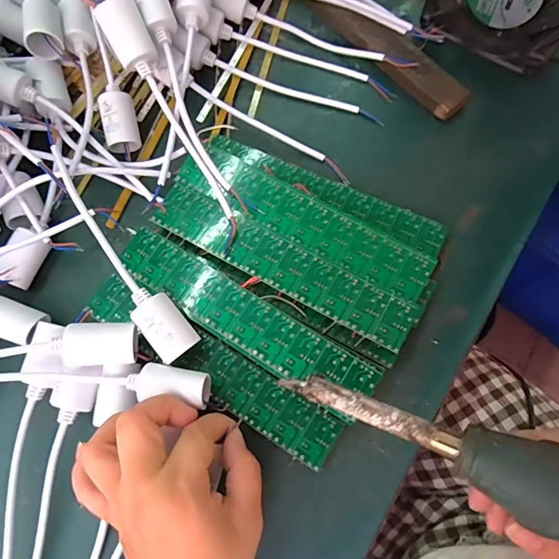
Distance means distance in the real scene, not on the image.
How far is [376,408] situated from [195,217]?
0.619ft

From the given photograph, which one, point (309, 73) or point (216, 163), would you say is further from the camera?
point (309, 73)

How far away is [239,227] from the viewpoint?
311mm

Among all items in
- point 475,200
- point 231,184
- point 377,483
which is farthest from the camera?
point 475,200

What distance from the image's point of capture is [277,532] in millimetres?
280

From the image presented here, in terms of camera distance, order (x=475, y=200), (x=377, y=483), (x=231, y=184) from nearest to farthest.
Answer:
(x=377, y=483) → (x=231, y=184) → (x=475, y=200)

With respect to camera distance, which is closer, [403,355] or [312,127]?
[403,355]

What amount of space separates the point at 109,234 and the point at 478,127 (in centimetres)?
33.6

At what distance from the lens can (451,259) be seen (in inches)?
13.13

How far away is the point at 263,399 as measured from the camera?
0.953 feet

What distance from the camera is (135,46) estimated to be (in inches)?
12.35

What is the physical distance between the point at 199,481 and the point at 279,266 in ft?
0.487

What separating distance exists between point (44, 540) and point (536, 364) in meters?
1.122

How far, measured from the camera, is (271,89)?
0.378 m

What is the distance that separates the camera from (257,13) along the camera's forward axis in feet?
1.278

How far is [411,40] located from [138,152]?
10.59 inches

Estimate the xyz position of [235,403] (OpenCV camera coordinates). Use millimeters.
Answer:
(-31, 87, 290)

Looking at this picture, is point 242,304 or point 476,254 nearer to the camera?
point 242,304

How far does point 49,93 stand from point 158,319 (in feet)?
0.727

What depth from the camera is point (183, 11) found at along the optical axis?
33.8 cm

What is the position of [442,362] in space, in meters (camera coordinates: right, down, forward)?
(0.120, 0.061, 0.305)

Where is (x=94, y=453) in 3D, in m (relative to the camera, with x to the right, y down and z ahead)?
(-0.105, 0.099, 0.235)

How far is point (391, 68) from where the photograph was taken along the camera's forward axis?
1.217 feet
